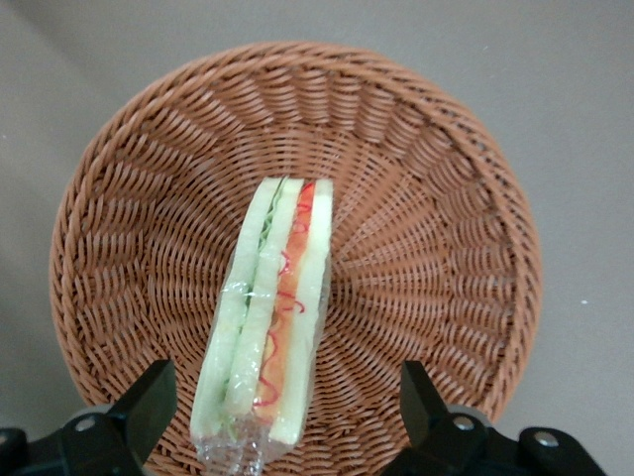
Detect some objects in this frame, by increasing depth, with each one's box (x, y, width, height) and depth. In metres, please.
wrapped sandwich: [190, 178, 143, 296]; 0.165 m
brown wicker basket: [51, 43, 490, 432]; 0.267 m

